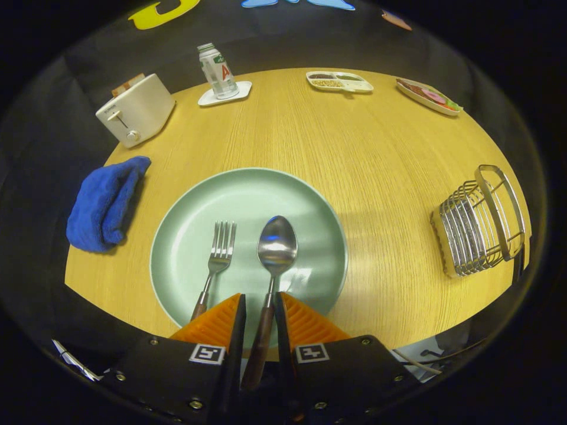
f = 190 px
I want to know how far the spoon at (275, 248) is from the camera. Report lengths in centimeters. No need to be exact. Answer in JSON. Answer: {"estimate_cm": 17}
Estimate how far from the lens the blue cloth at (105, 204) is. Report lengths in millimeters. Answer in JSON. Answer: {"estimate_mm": 181}
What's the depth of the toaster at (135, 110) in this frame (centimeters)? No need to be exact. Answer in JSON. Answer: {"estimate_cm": 25}
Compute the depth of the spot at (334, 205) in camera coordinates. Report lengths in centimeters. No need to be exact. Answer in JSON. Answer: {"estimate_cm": 20}
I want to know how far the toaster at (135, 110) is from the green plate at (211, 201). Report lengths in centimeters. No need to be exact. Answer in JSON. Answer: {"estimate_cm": 31}
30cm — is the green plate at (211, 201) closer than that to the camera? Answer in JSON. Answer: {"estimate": true}
